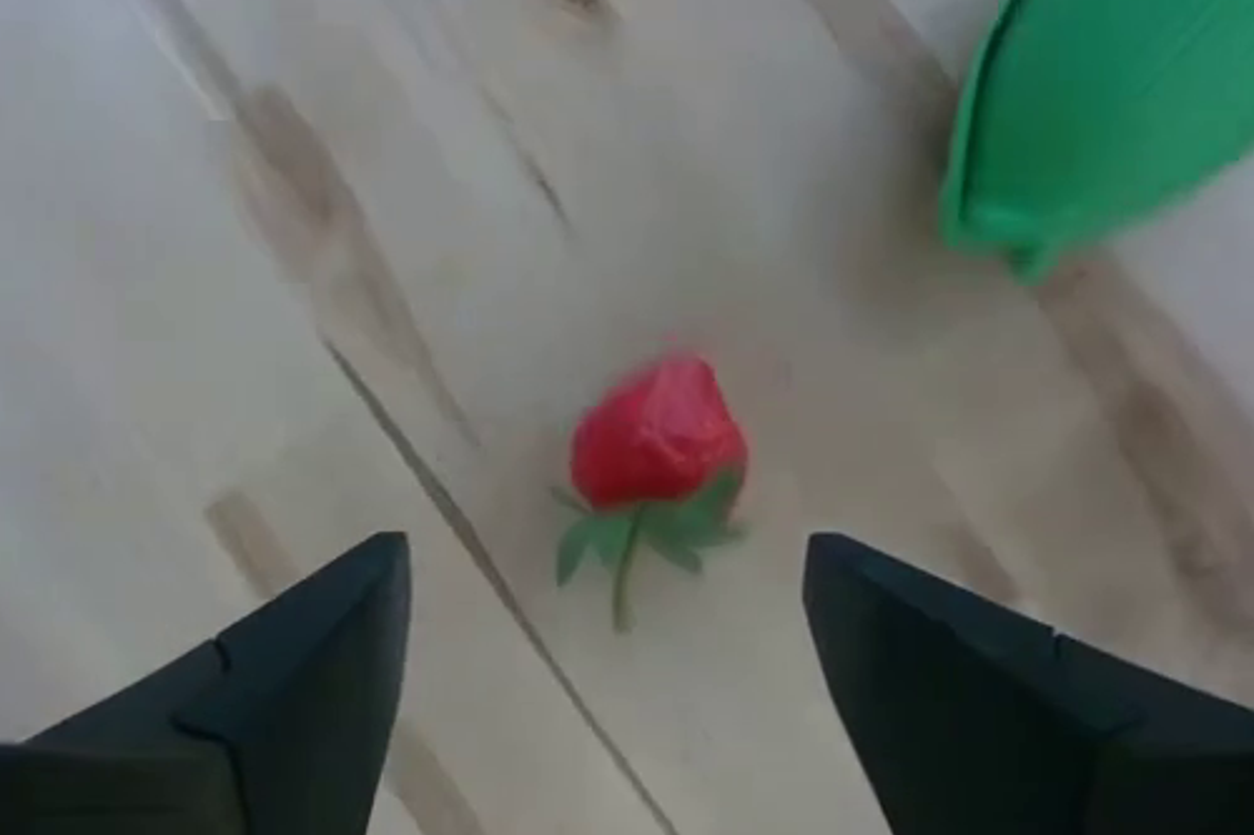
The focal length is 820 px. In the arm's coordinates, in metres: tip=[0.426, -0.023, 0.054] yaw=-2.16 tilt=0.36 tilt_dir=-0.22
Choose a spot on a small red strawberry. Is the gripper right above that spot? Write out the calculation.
Small red strawberry: at (660, 450)
Going straight down, the gripper lands at: (639, 529)
Offset right in the image ≈ 0.004 m
Offset up in the image ≈ 0.014 m
Image right, in the arm's axes = (cos(yaw), sin(yaw)) = (cos(-2.16), sin(-2.16)) = (-0.556, -0.831)
Image up, in the arm's axes = (-sin(yaw), cos(yaw)) = (0.831, -0.556)
Move = offset right × image right + offset up × image up = 0.004 × (-0.556, -0.831) + 0.014 × (0.831, -0.556) = (0.009, -0.011) m
Target = tip + move = (0.426, -0.023) + (0.009, -0.011) = (0.435, -0.034) m
Length of the move = √(0.009² + (-0.011)²) = 0.014 m
Lined up (within 0.02 m)? 0.014 < 0.02, so yes
